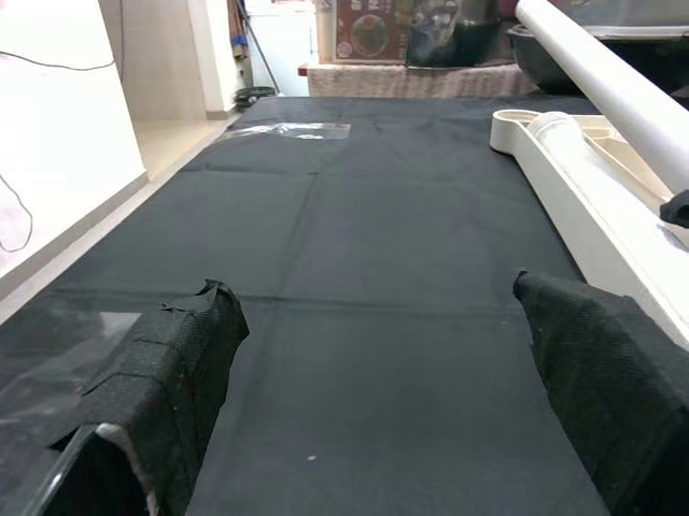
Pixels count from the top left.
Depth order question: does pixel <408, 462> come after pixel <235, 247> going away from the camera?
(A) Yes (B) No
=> (B)
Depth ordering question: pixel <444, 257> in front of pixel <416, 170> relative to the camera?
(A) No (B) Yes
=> (B)
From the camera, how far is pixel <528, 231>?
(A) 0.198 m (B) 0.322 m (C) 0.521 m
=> (B)
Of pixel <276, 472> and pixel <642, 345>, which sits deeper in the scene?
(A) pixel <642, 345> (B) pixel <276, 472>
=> (B)
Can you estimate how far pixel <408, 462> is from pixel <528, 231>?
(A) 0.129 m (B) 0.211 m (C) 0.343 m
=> (B)
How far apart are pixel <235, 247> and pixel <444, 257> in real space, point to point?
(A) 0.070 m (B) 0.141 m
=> (B)
